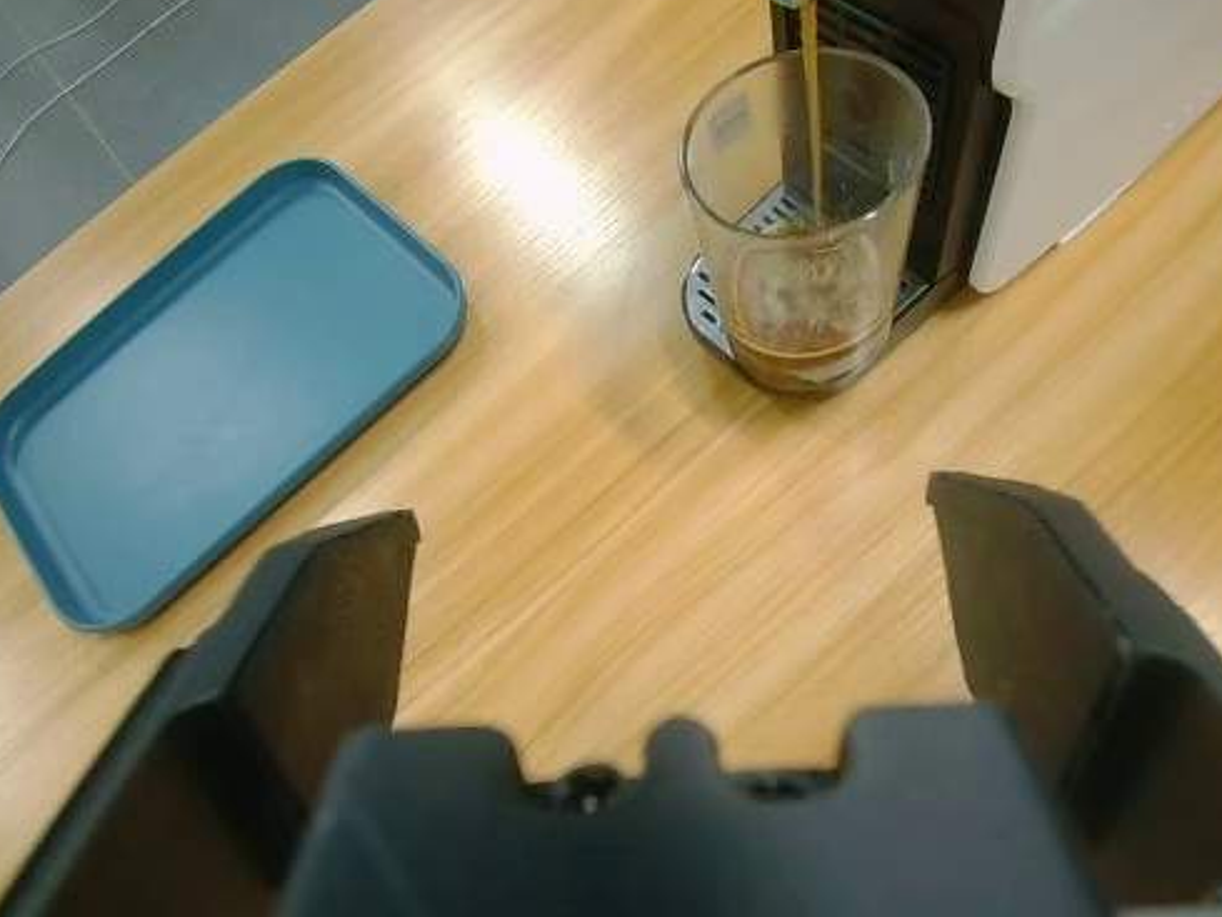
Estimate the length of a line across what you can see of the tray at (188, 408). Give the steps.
Physical size ≈ 24.3 cm
Opposite edges: (26, 552), (400, 220)
Size in pixels = √((400 - 26)² + (552 - 220)²) = 500 px
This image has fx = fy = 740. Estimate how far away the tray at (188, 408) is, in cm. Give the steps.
Depth = focal length × physical size / size in pixels = 740 × 24.3 / 500 = 36.0 cm
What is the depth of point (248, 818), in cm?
7.7
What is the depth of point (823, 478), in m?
0.296
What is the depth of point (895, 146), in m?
0.232
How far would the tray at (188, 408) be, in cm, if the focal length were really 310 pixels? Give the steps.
Depth = focal length × physical size / size in pixels = 310 × 24.3 / 500 = 15.1 cm
